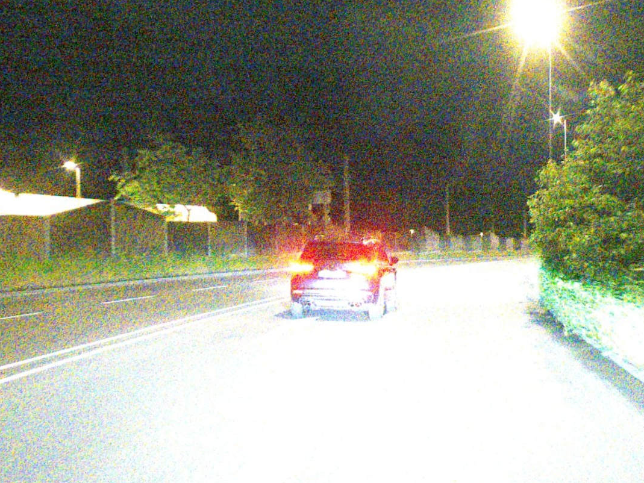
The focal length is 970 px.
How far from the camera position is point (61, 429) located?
317 inches

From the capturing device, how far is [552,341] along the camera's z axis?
609 inches

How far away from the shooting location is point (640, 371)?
11026 millimetres

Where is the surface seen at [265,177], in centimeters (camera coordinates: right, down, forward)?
(-296, -325, 5260)

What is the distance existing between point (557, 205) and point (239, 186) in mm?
33613

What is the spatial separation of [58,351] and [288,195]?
125ft

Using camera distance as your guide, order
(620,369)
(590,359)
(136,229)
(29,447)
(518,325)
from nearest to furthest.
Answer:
(29,447) < (620,369) < (590,359) < (518,325) < (136,229)

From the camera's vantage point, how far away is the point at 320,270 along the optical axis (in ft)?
59.1

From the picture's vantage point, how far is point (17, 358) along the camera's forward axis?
41.5 feet

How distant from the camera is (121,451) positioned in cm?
722

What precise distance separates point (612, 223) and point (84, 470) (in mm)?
10163

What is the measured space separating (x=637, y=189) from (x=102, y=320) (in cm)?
1029

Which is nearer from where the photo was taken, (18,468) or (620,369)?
(18,468)

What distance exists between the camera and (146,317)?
1878 centimetres

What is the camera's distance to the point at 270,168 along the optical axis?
168 ft

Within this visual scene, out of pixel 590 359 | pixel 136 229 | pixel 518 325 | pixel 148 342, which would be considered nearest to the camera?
pixel 590 359

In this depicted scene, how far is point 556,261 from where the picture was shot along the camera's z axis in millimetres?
19772

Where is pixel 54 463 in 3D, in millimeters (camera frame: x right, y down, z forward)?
(-1816, 1444, 6864)

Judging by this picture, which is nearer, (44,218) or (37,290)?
(37,290)

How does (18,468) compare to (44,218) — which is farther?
(44,218)

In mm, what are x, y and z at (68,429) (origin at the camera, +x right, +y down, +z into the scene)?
(-2009, 1434, 8013)

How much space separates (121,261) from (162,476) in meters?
28.7

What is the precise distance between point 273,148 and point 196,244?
31.7ft
